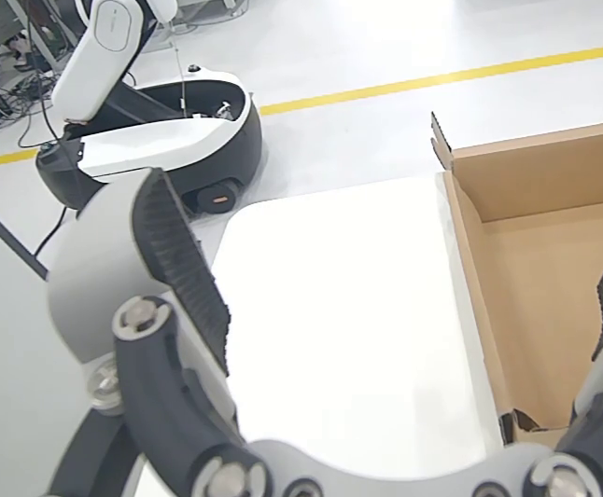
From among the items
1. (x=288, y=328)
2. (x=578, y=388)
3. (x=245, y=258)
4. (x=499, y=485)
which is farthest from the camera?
(x=245, y=258)

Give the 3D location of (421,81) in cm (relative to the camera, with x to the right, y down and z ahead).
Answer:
(53.4, -75.7, 190.8)

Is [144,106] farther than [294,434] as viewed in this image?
Yes

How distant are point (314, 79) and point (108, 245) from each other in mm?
2269

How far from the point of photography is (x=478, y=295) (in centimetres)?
26.5

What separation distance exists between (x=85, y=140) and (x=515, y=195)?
1553 millimetres

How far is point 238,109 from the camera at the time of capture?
1650 mm

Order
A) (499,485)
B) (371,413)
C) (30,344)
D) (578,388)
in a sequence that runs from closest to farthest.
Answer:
(499,485) → (578,388) → (371,413) → (30,344)

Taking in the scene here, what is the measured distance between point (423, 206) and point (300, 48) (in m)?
2.327

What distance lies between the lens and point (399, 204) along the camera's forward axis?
450 millimetres

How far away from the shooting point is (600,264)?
1.048 feet

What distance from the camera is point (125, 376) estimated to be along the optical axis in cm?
8.3

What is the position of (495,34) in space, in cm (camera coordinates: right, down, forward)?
(96.0, -107.5, 200.9)

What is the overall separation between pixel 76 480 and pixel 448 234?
37.2 centimetres

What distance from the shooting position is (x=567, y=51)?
1.742 m

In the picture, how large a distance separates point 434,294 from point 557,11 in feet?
7.863

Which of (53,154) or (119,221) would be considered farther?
(53,154)

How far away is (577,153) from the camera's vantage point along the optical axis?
346 mm

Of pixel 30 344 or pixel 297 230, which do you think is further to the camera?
pixel 30 344

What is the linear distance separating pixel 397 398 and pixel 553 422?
0.106 metres

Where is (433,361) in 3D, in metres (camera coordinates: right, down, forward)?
(0.098, 0.085, 0.333)

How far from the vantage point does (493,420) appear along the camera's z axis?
29.1 cm

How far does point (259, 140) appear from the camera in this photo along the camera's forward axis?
168.3cm
